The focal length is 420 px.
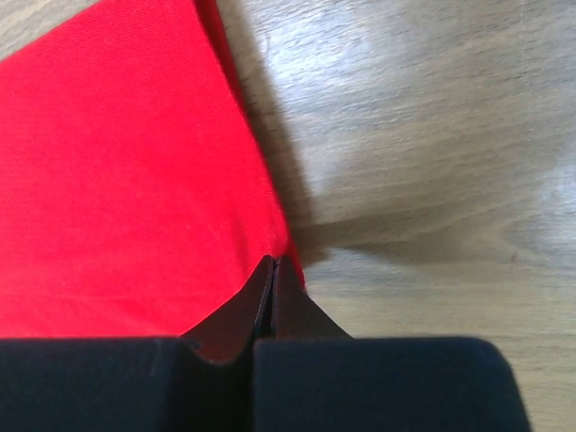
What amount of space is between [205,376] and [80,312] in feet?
0.744

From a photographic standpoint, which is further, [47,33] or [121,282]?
[121,282]

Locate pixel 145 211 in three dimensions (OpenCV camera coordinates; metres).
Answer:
(-0.063, -0.002, 0.185)

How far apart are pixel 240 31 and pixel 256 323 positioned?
95 mm

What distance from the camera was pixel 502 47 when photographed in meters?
0.107

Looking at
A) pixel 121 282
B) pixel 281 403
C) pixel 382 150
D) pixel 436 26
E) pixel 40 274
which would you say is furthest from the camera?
pixel 40 274

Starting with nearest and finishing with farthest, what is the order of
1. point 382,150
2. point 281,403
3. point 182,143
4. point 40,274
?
point 281,403
point 382,150
point 182,143
point 40,274

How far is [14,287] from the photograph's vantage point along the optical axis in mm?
258

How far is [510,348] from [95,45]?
0.609 feet

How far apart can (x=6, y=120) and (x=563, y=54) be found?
22.2 centimetres

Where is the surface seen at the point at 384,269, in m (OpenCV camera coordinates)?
(0.035, 0.019, 0.150)

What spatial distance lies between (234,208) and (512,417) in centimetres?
14.0

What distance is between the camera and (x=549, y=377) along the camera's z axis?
142 millimetres

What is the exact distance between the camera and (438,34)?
0.111 metres

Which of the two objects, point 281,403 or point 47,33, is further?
point 47,33

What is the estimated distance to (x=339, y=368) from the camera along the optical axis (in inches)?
1.26

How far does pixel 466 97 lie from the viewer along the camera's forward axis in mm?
115

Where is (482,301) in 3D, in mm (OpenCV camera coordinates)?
(66, 29, 140)

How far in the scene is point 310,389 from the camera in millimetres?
31

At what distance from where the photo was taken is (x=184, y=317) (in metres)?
0.206

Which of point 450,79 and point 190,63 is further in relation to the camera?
point 190,63

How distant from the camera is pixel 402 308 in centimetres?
15.5

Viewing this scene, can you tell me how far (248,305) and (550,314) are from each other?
100 millimetres
